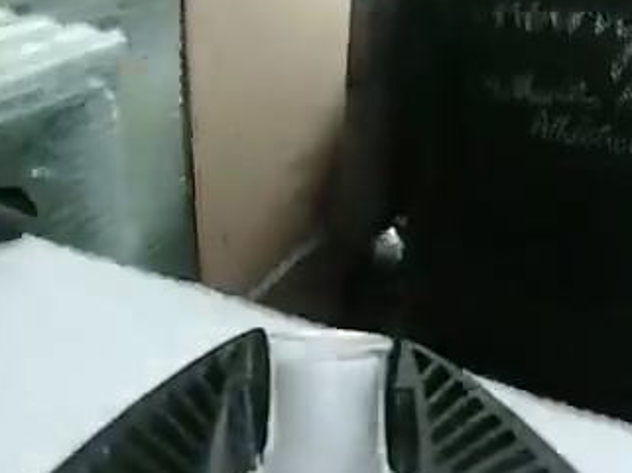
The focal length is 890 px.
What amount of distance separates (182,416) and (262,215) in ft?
4.47

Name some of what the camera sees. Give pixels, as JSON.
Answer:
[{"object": "brown board", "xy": [268, 56]}]

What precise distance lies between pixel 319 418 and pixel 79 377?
477 millimetres

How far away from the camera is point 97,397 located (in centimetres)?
56.5

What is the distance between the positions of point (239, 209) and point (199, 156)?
0.16 m

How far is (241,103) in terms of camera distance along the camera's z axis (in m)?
1.31

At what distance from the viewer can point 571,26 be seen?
657mm

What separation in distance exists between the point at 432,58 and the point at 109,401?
1.198 ft

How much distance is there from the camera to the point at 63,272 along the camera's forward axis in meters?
0.70

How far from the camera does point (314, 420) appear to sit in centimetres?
13.6

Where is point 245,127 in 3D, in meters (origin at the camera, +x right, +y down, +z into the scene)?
(-0.106, -0.164, 1.336)

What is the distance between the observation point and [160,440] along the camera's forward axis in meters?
0.11

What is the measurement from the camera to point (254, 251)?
1495 millimetres

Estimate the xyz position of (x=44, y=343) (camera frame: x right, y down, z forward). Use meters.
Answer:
(-0.185, 0.073, 0.615)

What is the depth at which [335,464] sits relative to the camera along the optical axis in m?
0.14
